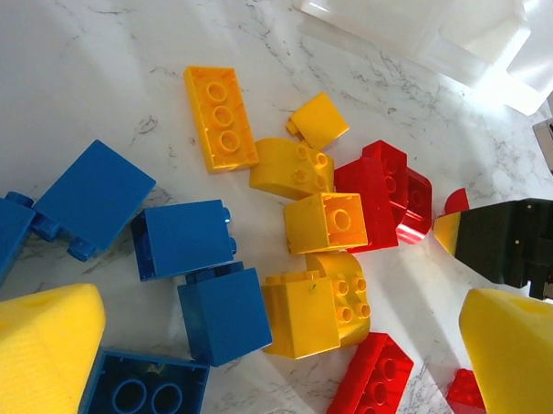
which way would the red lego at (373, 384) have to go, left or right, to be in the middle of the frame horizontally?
left
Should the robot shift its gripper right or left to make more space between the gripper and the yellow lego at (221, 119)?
right
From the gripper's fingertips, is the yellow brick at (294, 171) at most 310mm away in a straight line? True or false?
True.
